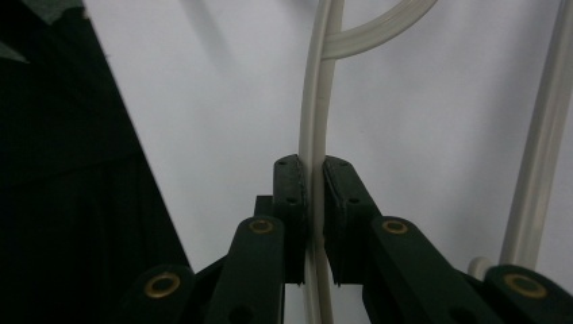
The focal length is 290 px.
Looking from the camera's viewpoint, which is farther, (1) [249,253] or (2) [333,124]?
(2) [333,124]

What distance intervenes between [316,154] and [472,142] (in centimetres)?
7.7

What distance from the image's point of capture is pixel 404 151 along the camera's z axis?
13.6 centimetres

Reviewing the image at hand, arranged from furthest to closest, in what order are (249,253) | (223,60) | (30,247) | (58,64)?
1. (58,64)
2. (30,247)
3. (223,60)
4. (249,253)

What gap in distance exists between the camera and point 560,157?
0.123 m

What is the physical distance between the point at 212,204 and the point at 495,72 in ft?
0.488

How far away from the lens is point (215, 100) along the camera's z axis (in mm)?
158

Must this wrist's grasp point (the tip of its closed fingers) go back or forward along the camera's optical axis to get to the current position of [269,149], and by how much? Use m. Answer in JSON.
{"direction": "forward", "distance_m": 0.037}

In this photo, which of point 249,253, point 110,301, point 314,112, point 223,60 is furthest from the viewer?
point 110,301

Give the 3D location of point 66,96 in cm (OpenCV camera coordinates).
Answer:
(-19.1, -5.7, 25.4)

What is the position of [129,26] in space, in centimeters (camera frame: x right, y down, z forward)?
(-9.5, -8.2, 17.7)

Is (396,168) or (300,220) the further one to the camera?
(396,168)

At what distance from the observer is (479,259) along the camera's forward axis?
121 mm

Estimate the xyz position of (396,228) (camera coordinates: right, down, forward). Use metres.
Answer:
(0.027, 0.016, 0.070)

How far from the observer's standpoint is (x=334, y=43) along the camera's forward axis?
0.109 meters

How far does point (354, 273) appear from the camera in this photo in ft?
0.259

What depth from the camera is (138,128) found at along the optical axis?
164mm

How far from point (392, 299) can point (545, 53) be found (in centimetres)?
14.1

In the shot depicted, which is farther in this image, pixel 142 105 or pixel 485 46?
pixel 142 105

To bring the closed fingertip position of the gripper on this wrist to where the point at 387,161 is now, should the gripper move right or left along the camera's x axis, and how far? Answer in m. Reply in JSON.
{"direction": "right", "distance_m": 0.038}

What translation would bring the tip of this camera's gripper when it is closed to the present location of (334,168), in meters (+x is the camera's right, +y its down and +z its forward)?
(0.007, -0.004, -0.016)

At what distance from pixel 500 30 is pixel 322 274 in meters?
0.139

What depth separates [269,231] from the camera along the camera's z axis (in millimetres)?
70

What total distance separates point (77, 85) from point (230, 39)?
21.6cm

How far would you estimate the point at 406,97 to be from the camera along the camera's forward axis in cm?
14.0

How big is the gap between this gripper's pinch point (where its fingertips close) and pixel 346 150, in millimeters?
37

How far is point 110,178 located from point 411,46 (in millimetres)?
230
